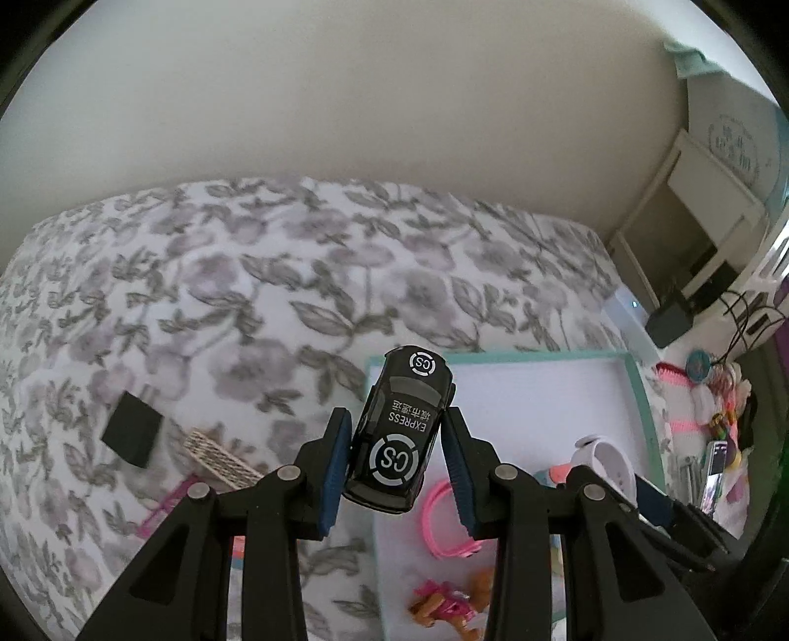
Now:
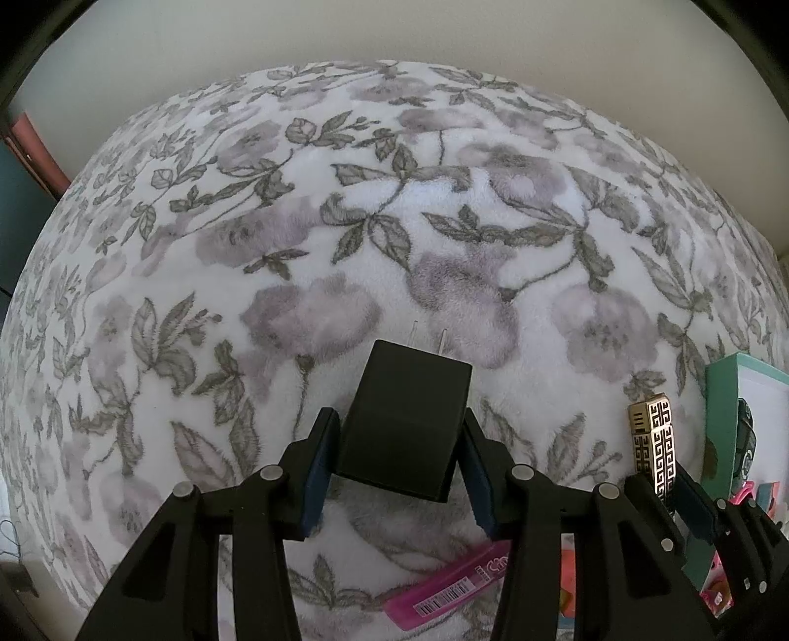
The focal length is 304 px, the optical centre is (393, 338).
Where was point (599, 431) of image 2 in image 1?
[236, 432]
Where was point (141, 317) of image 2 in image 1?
[48, 391]
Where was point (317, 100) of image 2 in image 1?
[132, 235]
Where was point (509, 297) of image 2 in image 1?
[187, 360]
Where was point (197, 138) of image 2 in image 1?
[72, 267]
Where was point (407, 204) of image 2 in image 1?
[150, 316]
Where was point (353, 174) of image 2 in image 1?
[134, 299]
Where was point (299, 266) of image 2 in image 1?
[107, 359]
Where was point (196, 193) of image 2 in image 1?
[69, 314]
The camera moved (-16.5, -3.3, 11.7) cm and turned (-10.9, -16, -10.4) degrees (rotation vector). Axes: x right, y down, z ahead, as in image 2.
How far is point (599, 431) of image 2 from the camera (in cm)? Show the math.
Same point in image 1: (236, 432)
Lens distortion: too large to triangulate
Estimated depth ≈ 11.7 cm
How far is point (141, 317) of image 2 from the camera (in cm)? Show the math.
Same point in image 1: (48, 391)
Lens distortion: too large to triangulate
Estimated depth ≈ 14.3 cm
